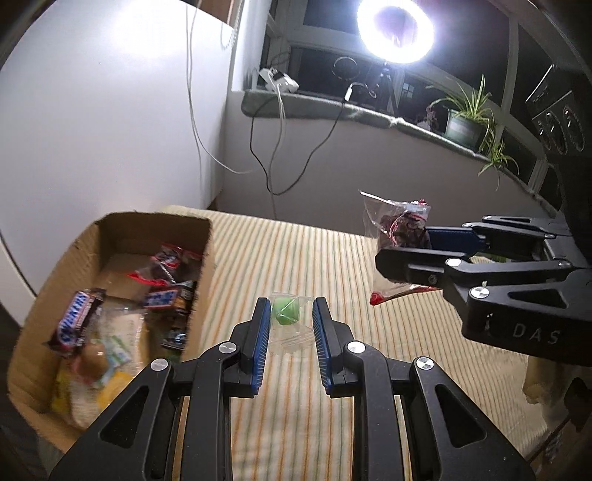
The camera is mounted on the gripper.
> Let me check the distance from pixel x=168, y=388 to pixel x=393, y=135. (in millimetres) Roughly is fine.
about 684mm
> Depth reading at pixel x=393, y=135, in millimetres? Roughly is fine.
about 539mm
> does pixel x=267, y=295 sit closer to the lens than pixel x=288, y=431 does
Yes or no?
no
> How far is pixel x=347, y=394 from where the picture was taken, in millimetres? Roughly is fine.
about 69mm
